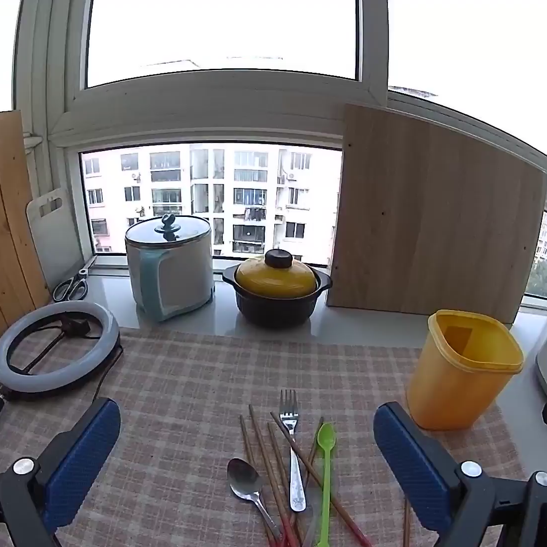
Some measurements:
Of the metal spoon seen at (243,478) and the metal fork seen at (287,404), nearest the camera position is the metal spoon.
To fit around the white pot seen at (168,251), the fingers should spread 16 cm.
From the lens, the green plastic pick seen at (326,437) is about 36 cm away.
